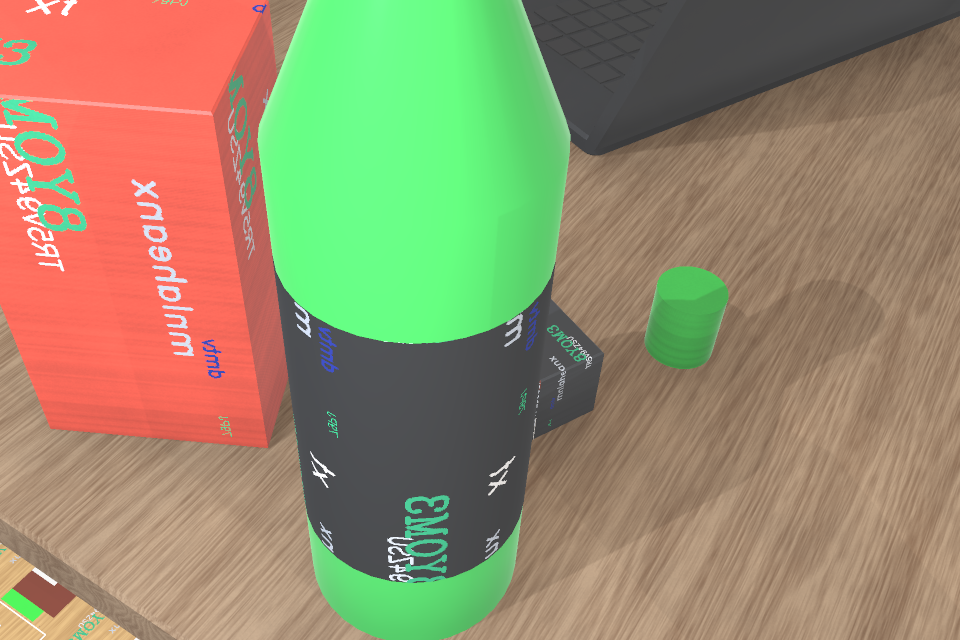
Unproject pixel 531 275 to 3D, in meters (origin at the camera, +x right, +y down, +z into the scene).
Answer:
(0.013, -0.011, 0.243)

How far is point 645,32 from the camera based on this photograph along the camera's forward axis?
0.640 m

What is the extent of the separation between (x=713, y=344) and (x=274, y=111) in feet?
0.892

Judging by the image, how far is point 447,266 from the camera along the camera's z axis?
0.224 m

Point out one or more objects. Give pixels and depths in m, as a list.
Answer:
- cylinder (685, 317): 0.423 m

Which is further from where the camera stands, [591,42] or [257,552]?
[591,42]

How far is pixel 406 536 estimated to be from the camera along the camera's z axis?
298 mm

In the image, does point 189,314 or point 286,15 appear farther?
point 286,15

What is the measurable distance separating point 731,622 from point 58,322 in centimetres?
26.6

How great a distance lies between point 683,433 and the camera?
418 mm

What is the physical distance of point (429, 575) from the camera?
31.5 cm

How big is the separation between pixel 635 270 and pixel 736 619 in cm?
19.0

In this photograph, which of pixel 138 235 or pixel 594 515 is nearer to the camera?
pixel 138 235

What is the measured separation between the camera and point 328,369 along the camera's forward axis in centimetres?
25.6

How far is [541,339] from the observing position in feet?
0.898

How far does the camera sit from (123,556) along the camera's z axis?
0.364 metres

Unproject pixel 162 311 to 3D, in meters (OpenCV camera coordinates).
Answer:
(-0.113, -0.003, 0.351)

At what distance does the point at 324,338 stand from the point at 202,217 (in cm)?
9.5
